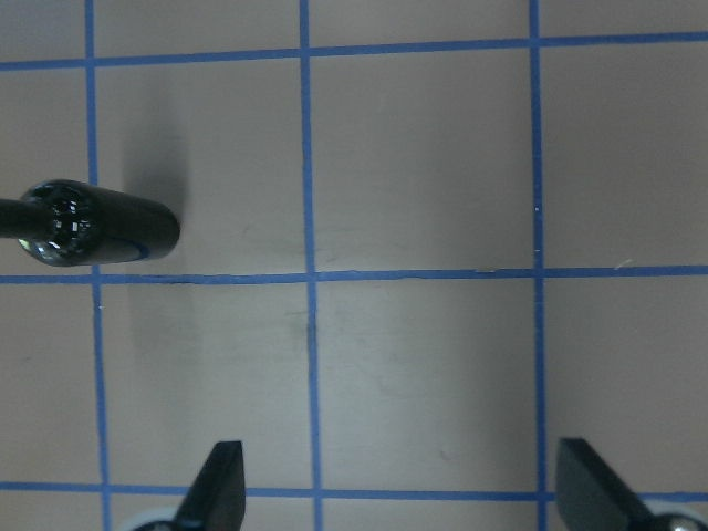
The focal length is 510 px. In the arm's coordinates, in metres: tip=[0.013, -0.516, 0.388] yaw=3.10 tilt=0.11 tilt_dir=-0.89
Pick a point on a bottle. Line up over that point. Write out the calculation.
Bottle: at (68, 221)
Spot straight below the gripper: (396, 313)
Offset right in the image ≈ -0.255 m
Offset up in the image ≈ 0.090 m
Image right, in the arm's axes = (cos(yaw), sin(yaw)) = (cos(3.10), sin(3.10)) = (-0.999, 0.042)
Image up, in the arm's axes = (-sin(yaw), cos(yaw)) = (-0.042, -0.999)
Move = offset right * image right + offset up * image up = -0.255 * (-0.999, 0.042) + 0.090 * (-0.042, -0.999) = (0.251, -0.101) m
Goal = tip + move = (0.013, -0.516) + (0.251, -0.101) = (0.264, -0.617) m
Length of the move = sqrt(0.251^2 + (-0.101)^2) = 0.271 m
Already lined up (within 0.02 m)? 0.271 >= 0.02, so no
